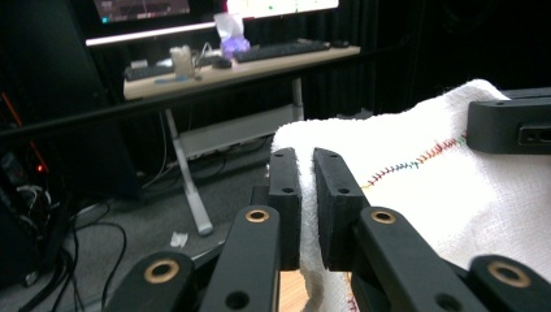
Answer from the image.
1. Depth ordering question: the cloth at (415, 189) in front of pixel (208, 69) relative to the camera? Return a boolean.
true
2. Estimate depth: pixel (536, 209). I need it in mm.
117 millimeters
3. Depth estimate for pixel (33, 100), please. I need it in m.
1.390 meters
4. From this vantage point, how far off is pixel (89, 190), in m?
1.607 meters
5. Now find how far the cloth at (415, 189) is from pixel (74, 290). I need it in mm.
1477 millimeters
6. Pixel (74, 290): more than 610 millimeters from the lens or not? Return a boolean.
true
